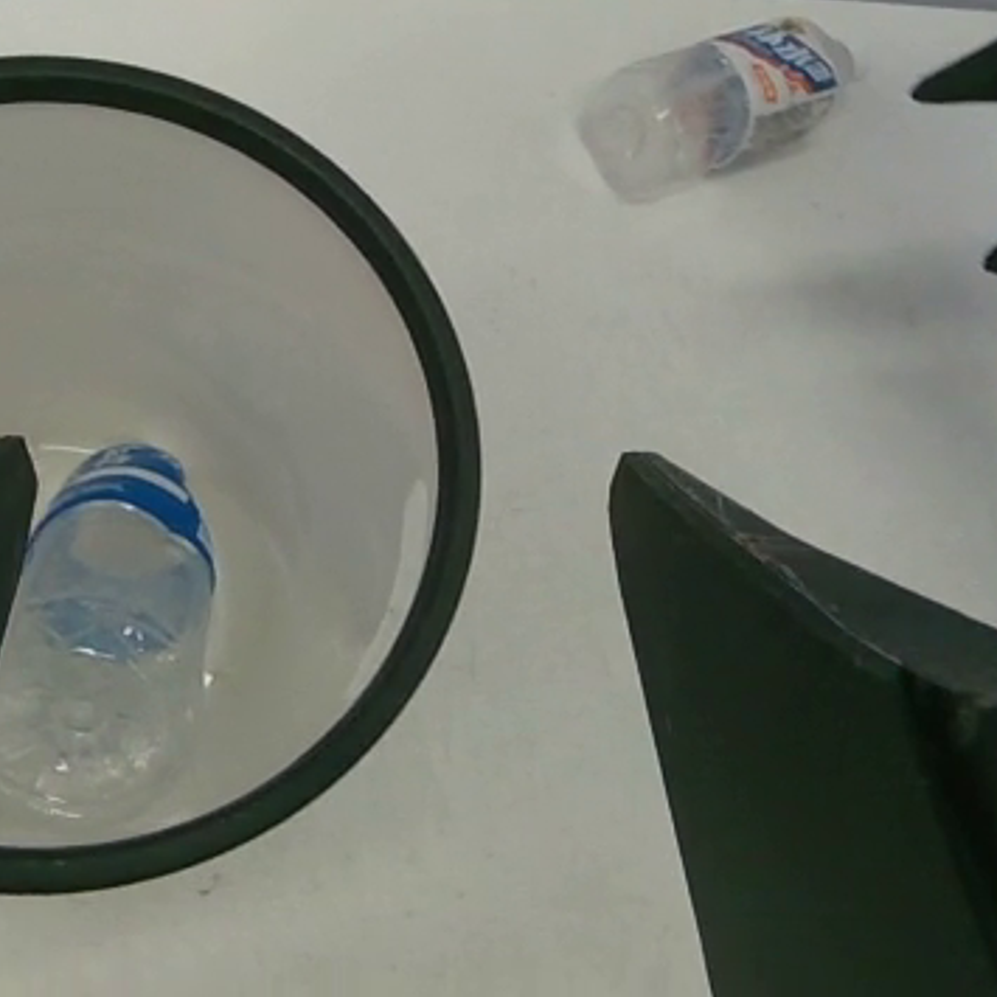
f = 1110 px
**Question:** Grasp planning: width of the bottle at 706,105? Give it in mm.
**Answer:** The bottle at 706,105: about 70 millimetres.

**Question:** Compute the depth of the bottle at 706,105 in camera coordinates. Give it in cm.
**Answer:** About 63.3 centimetres.

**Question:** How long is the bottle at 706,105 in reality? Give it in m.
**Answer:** It comes to about 0.163 metres.

